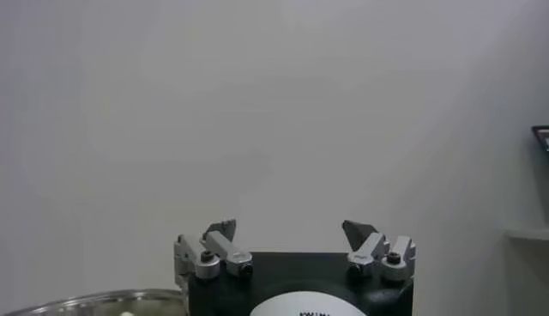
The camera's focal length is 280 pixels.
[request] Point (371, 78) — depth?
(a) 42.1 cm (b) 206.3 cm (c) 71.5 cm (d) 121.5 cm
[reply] (c) 71.5 cm
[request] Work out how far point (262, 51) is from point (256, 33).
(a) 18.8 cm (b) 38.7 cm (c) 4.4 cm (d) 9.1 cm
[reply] (c) 4.4 cm
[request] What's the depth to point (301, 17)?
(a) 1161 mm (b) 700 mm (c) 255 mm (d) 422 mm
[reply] (b) 700 mm
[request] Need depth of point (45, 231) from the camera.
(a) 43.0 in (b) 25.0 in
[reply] (b) 25.0 in
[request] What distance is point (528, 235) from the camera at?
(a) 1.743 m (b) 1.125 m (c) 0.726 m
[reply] (c) 0.726 m
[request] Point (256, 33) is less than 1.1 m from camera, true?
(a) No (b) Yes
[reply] (b) Yes
